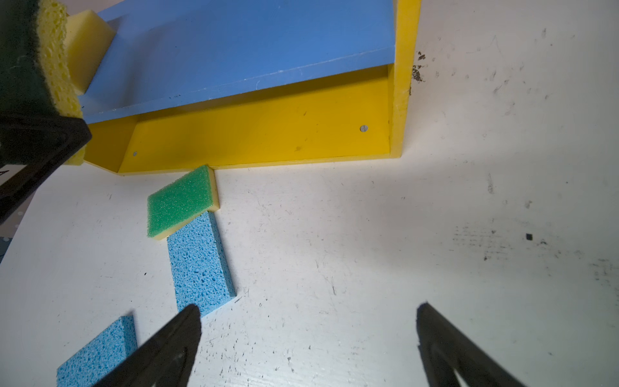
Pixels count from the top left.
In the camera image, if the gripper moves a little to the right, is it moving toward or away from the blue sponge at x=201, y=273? away from
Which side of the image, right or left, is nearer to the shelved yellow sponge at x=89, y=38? left
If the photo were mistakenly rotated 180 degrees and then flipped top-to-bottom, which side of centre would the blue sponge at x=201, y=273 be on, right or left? right
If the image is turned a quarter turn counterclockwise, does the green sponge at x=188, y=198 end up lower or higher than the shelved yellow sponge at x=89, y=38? higher
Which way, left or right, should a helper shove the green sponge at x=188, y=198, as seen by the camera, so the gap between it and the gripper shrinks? right
